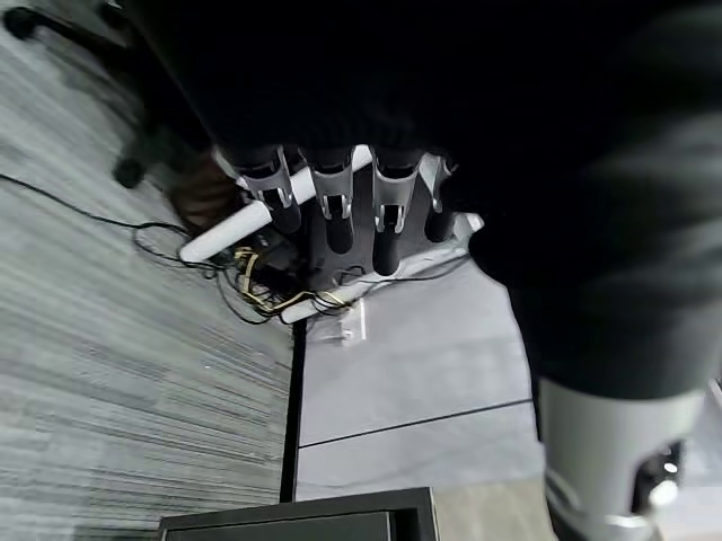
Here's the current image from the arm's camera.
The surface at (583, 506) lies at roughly 9 centimetres from the camera.
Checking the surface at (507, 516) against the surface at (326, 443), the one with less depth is the surface at (507, 516).
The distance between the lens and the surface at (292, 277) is 108 centimetres.
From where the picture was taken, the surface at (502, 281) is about 7 centimetres away.
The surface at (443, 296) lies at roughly 93 centimetres from the camera.
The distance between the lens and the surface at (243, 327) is 98 centimetres.
